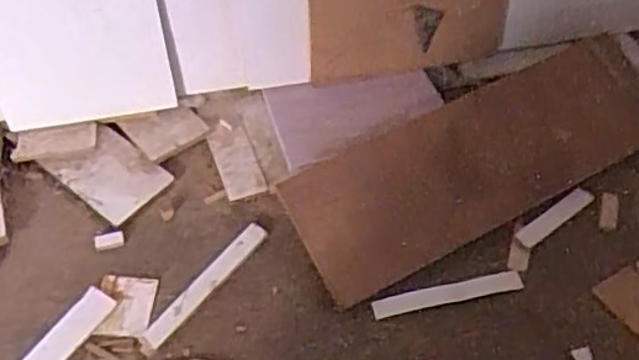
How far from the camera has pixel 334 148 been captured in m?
1.778

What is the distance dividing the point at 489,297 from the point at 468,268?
0.296ft

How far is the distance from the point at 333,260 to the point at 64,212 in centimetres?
64.4

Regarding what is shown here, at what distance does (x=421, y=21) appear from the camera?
177.3 centimetres

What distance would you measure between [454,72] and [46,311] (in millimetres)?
1212

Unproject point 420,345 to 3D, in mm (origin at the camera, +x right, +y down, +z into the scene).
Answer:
(217, 356, 1526)

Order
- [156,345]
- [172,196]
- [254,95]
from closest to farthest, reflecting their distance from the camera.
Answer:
[156,345], [172,196], [254,95]

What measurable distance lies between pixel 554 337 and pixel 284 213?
2.179ft

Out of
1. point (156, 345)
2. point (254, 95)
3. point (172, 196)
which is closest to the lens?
point (156, 345)

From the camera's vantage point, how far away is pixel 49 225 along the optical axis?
1660 millimetres

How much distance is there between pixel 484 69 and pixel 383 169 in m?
0.504

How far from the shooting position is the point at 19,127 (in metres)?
1.791

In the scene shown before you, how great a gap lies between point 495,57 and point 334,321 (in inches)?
34.68

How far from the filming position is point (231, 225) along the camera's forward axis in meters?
1.683

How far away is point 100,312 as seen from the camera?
1.536 meters

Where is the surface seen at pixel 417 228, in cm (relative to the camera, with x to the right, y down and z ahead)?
(22.6, 11.2, 162.3)

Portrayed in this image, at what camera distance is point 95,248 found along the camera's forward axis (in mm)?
1614

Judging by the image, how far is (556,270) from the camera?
5.408 ft

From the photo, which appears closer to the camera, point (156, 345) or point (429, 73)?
point (156, 345)

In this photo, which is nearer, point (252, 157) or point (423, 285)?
point (423, 285)

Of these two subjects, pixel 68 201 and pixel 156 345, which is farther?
pixel 68 201

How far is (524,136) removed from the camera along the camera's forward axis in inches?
66.04

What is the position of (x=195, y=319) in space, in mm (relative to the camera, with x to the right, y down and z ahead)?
(-265, 299, 1522)
